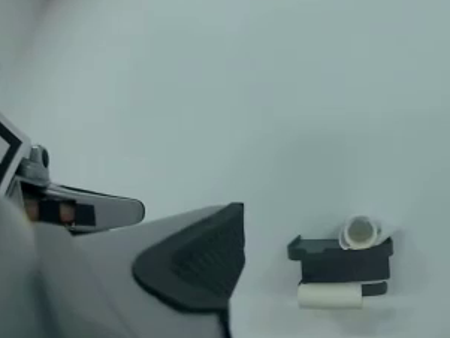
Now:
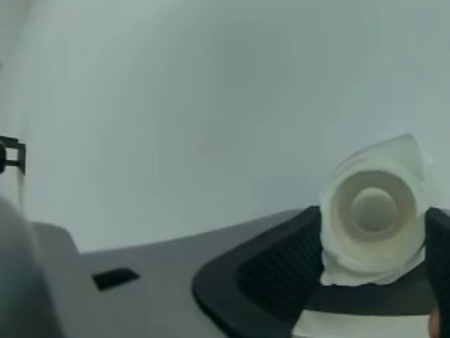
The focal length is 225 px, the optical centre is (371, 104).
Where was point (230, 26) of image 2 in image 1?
[268, 141]
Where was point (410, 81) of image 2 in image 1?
[364, 173]
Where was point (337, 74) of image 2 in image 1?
[330, 171]
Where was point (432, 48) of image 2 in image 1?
[375, 155]
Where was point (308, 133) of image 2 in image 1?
[319, 200]
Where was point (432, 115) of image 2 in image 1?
[375, 188]
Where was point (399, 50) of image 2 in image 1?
[359, 157]
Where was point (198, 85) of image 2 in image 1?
[253, 176]
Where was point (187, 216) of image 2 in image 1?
[254, 246]
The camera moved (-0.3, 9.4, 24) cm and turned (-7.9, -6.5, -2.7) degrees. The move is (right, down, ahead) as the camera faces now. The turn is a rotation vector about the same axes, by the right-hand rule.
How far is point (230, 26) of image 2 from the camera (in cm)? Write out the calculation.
Same point in image 1: (268, 141)
Lens distortion: too large to triangulate
Depth by eye ≈ 22.5 cm
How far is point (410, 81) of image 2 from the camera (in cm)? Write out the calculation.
Same point in image 1: (364, 173)
Lens distortion: small
Without the rotation = (364, 173) rotated by (7.9, 6.5, 2.7) degrees = (387, 141)
Parallax in y = 141 - 81 = 60 px
Pixels from centre = 141 - 104 = 37 px
Depth = (focal length * move down - pixels from centre * move ahead) / parallax = (225 * 9.4 - 37 * 24) / 60 = (2115 - 888) / 60 = 1227 / 60 = 20.4 cm
